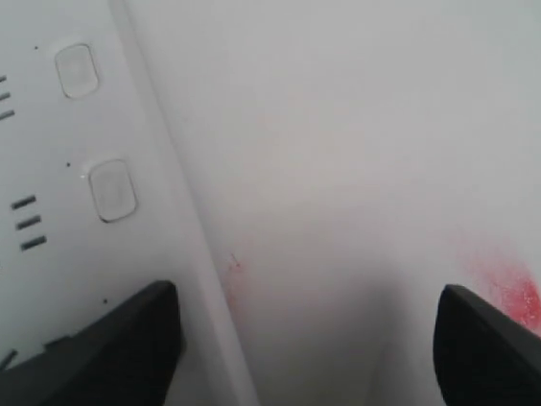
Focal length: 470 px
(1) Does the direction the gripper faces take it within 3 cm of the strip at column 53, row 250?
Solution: no
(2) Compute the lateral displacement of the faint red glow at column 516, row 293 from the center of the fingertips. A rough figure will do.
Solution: right by 6 cm
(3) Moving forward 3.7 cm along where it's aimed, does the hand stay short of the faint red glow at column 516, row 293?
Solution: no
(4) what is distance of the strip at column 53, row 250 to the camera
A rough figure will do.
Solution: 13 cm
